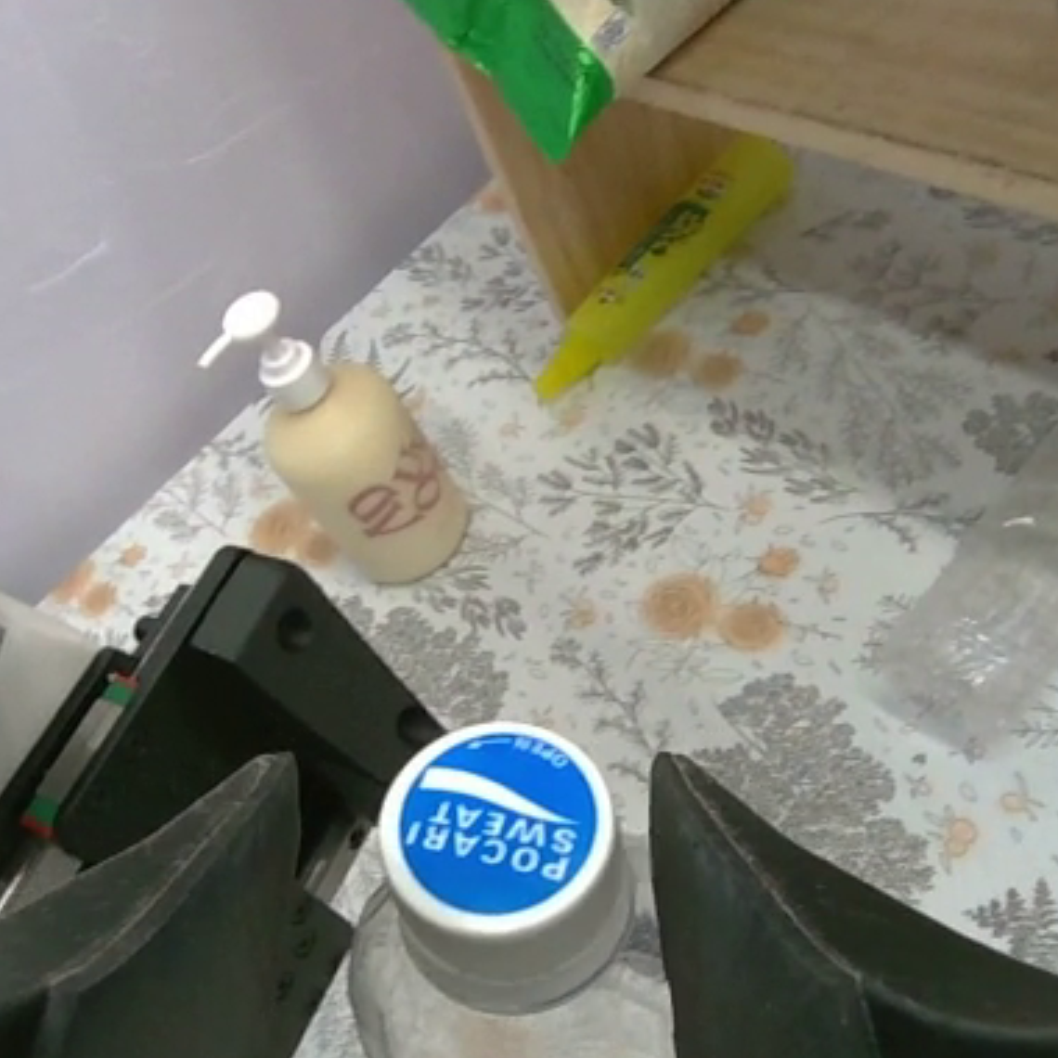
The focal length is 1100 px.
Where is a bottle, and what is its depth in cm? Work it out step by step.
Pixel: (349, 446)
Endpoints: (279, 477), (393, 392)
Apparent size = sqrt((393 - 279)^2 + (477 - 392)^2) = 142 px
Real size ≈ 7.4 cm
Distance from the camera = focal length * real size / apparent size = 1100 * 7.4 / 142 = 57.3 cm
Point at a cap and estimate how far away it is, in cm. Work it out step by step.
Pixel: (496, 833)
Endpoints: (468, 730), (544, 1004)
Apparent size = sqrt((544 - 468)^2 + (1004 - 730)^2) = 284 px
Real size ≈ 3.6 cm
Distance from the camera = focal length * real size / apparent size = 1100 * 3.6 / 284 = 13.9 cm
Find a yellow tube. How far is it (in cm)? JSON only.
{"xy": [744, 182], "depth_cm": 66.3}
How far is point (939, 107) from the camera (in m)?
0.378
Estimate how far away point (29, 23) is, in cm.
61.2
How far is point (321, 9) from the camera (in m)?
0.712
